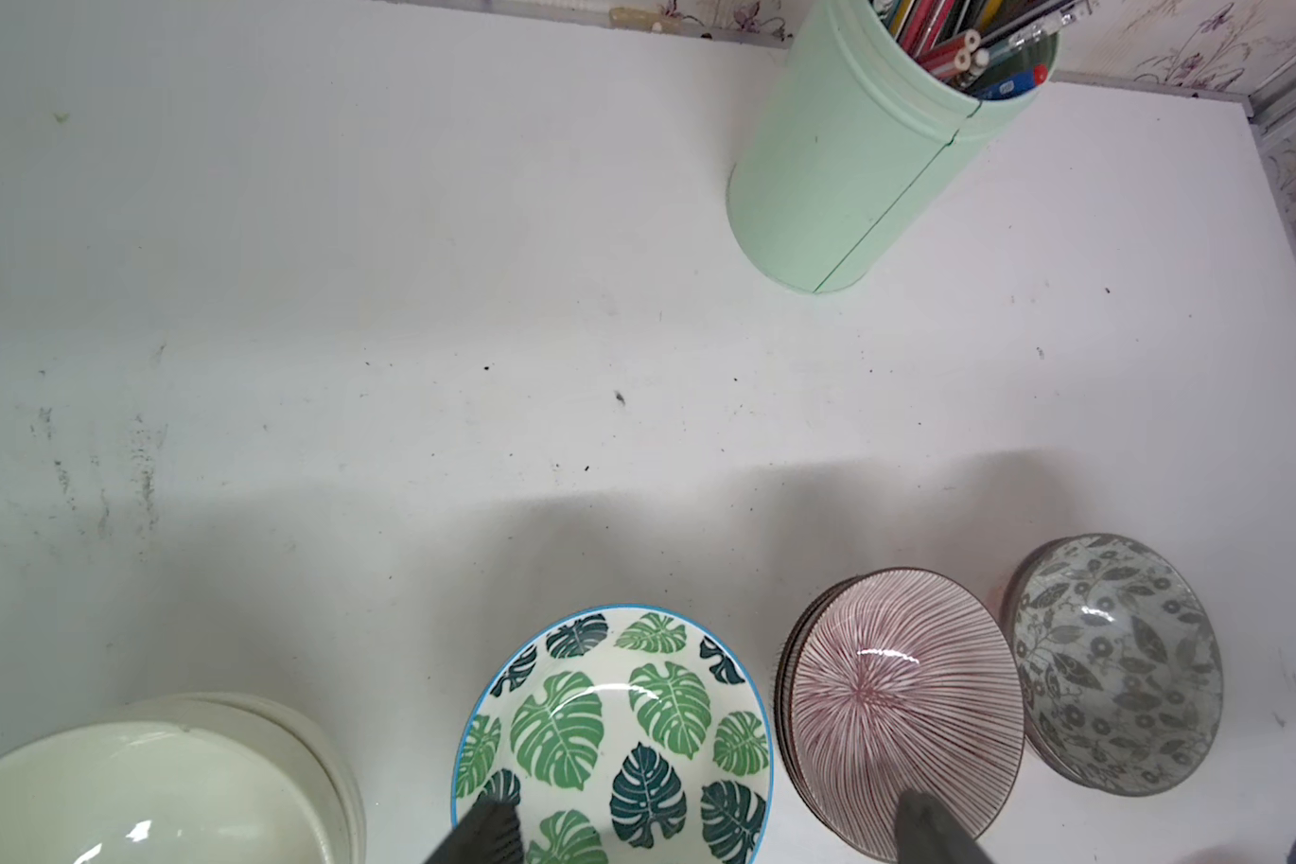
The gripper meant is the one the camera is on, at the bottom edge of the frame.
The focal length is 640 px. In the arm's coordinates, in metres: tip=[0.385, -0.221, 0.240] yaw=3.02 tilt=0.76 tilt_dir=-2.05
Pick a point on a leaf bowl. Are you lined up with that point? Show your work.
Leaf bowl: at (591, 722)
Going straight down, the gripper lands at: (569, 698)
Error right in the picture ≈ 0.010 m
Error up in the picture ≈ -0.010 m
Picture right, in the arm's axes = (cos(yaw), sin(yaw)) = (cos(3.02), sin(3.02)) = (-0.993, 0.121)
Picture up, in the arm's axes = (-sin(yaw), cos(yaw)) = (-0.121, -0.993)
Move = error right × picture right + error up × picture up = 0.010 × (-0.993, 0.121) + (-0.010) × (-0.121, -0.993) = (-0.009, 0.011) m
New position = tip + move = (0.385, -0.221) + (-0.009, 0.011) = (0.376, -0.210) m
Distance to move = √((-0.009)² + 0.011²) = 0.014 m
Lined up (within 0.02 m)? 0.014 < 0.02, so yes
